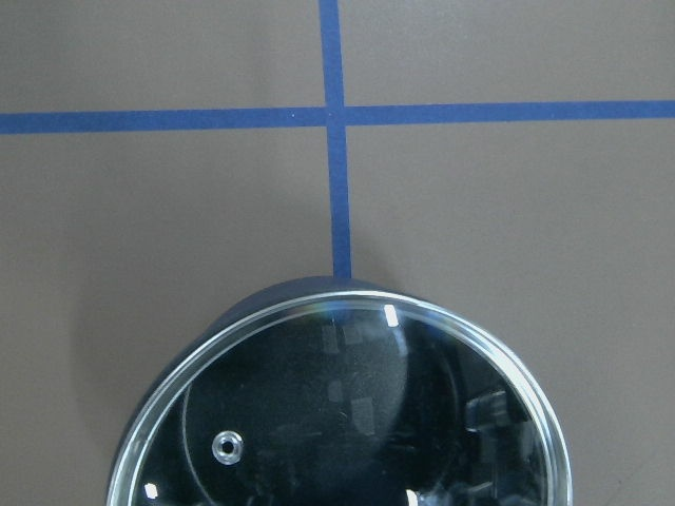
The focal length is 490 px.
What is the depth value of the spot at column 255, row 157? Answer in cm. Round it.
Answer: 25 cm
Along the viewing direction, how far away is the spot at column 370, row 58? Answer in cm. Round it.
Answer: 26 cm
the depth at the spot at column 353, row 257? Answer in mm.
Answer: 264 mm
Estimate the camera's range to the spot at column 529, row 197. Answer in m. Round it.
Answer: 0.27 m
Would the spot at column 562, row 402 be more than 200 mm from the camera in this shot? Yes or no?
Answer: Yes
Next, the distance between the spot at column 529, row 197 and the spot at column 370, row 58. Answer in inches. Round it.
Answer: 5 in
